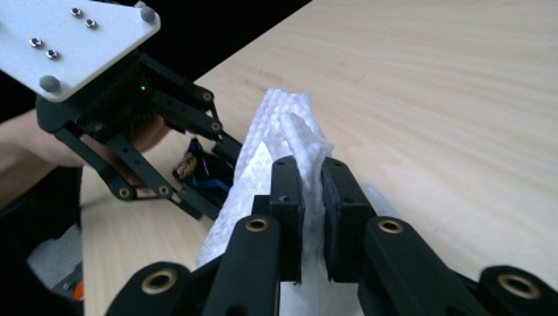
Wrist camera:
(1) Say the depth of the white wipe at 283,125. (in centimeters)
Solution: 13.0 centimeters
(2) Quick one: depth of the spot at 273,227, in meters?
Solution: 0.068 meters
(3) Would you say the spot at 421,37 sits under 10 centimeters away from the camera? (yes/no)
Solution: no
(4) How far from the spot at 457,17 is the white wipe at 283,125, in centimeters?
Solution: 29.7 centimeters
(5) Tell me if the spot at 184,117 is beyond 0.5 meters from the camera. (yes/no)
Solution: no
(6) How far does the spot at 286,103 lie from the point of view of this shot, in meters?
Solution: 0.163 meters
